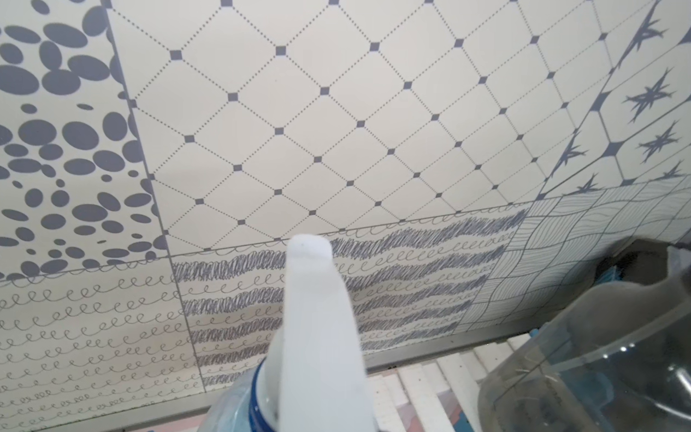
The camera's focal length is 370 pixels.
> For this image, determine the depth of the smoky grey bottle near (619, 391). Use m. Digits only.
0.169
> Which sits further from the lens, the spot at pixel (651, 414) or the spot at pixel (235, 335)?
spot at pixel (235, 335)
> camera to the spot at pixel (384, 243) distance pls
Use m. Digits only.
0.421
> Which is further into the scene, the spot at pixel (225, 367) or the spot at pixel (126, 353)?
spot at pixel (225, 367)
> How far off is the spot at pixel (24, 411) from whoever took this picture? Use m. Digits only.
0.390
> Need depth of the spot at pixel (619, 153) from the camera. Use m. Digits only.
0.466
